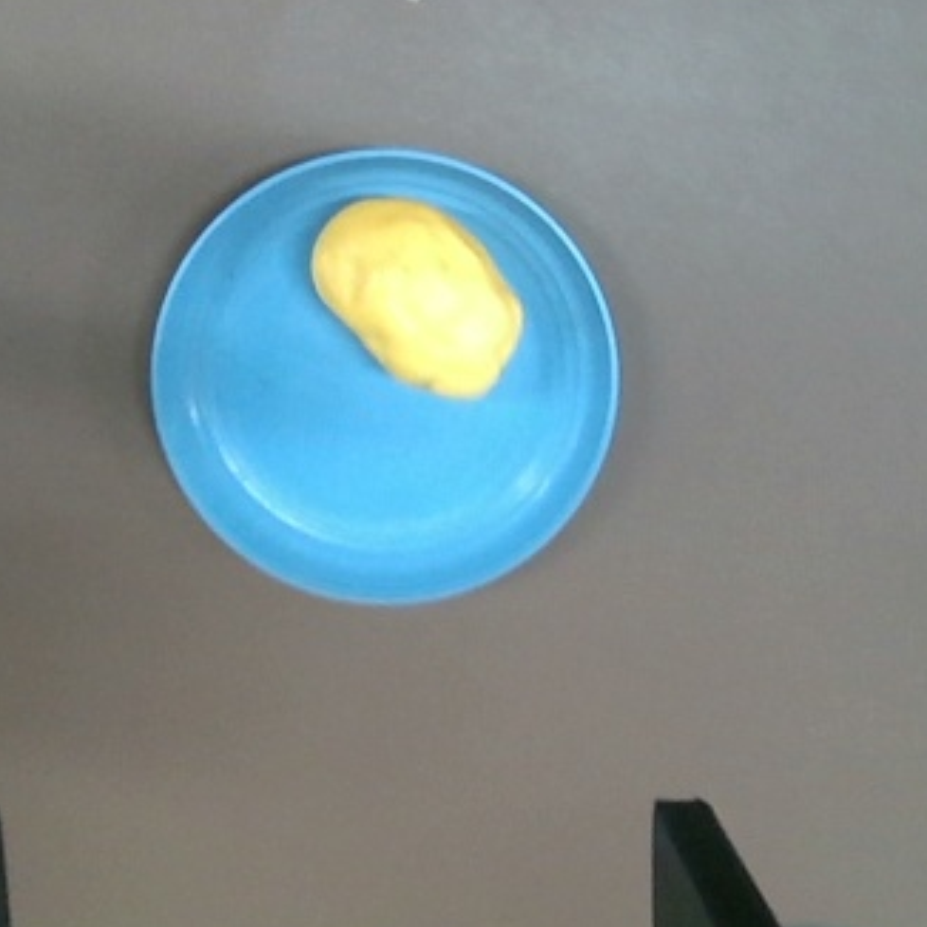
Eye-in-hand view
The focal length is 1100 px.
Lateral shift needed to align the end effector with the potato? I need it in mm. Answer: From here, 18 mm to the right.
How far ahead of the fingertips is the plate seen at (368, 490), measured along the gripper's pointing direction? I need it in mm. Answer: That'd be 326 mm.
Still short of the potato after the jaws advance 100 mm straight ahead? Yes or no? Answer: yes
The potato relative to the end effector axis, up/down, as seen from the wrist camera? I need it in mm. Answer: I'd say 77 mm up.
